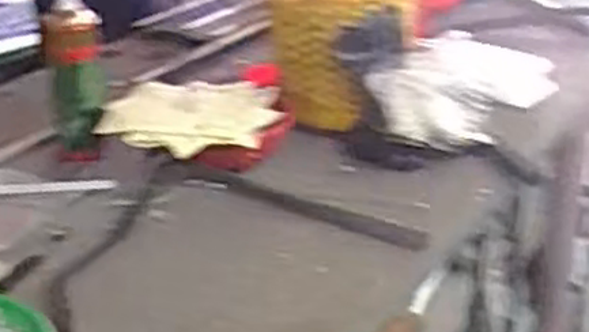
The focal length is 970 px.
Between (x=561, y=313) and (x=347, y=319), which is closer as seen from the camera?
(x=347, y=319)

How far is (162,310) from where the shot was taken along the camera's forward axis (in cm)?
102.0

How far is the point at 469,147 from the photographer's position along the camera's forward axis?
1.270 metres

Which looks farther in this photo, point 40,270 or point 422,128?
point 422,128

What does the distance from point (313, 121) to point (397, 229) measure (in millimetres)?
355

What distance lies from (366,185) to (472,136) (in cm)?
19.7

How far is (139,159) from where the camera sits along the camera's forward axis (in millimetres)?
1294

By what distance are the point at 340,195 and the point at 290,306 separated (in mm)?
198

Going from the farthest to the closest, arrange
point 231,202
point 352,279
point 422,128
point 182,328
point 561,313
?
point 561,313
point 422,128
point 231,202
point 352,279
point 182,328

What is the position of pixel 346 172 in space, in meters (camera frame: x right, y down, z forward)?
(0.068, 0.008, 1.264)

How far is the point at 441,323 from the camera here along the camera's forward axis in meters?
1.327

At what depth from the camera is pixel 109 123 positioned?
1.263 meters

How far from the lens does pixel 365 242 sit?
1.124 metres

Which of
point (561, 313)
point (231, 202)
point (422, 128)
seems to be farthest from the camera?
point (561, 313)

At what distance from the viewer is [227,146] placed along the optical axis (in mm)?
1228

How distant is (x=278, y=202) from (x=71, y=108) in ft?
1.199

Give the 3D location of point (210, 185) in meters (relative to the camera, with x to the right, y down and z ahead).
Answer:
(-0.106, 0.025, 1.240)

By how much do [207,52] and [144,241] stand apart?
67.7 centimetres

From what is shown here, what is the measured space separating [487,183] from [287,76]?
1.096 feet

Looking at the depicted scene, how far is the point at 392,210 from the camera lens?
3.787 ft

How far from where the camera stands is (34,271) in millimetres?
1079

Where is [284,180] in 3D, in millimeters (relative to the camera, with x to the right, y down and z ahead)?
(-11, 18, 1224)
